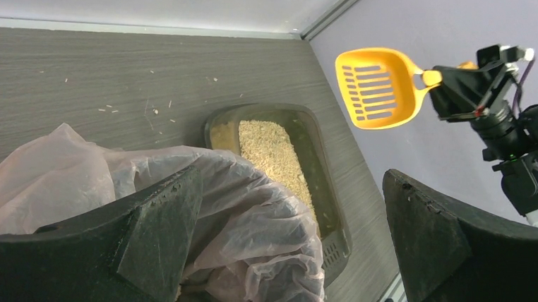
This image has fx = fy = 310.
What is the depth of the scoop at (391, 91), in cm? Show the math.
Physical size ≈ 10.2 cm
Opposite edges: (384, 47), (397, 125)
Apparent size = √((397 - 384)² + (125 - 47)²) = 79 px
Depth = focal length · physical size / apparent size = 310 · 10.2 / 79 = 40.0 cm
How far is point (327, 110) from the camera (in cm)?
86.5
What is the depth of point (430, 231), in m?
0.095
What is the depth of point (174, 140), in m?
0.522
